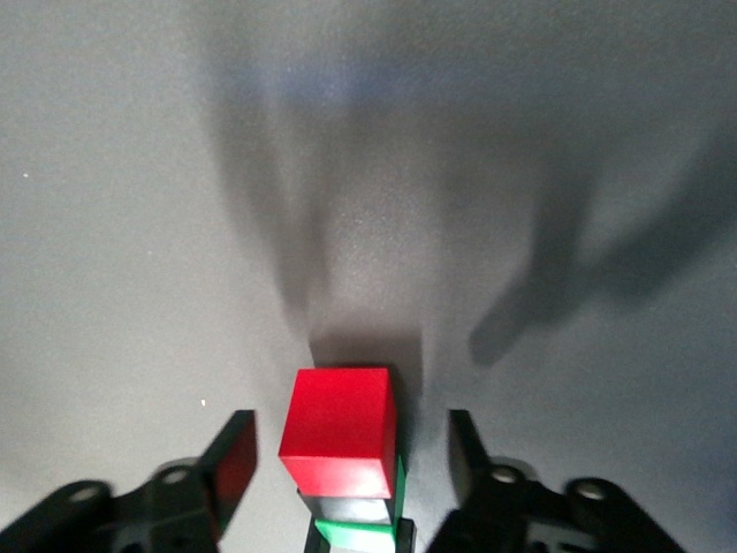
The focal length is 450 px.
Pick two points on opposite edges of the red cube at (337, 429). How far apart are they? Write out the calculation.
Physical size ≈ 4.6 cm
Edges: (336, 495), (339, 369)
Apparent size = √((339 - 336)² + (495 - 369)²) = 126 px
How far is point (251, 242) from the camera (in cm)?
14.7
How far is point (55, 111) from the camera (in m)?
0.13
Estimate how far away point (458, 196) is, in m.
0.12
